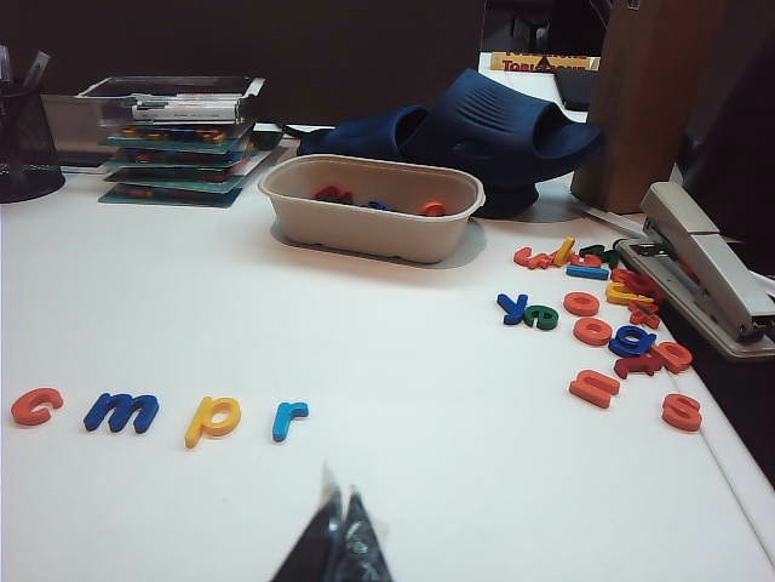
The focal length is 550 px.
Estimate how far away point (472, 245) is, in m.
0.483
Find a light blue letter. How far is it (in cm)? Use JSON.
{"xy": [288, 418], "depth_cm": 29.5}
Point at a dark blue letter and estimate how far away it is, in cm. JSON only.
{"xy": [122, 414], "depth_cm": 29.6}
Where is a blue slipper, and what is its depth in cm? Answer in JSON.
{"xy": [484, 135], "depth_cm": 49.4}
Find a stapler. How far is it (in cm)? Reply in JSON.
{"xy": [702, 260], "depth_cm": 38.1}
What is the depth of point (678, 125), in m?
0.511
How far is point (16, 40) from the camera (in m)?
0.664
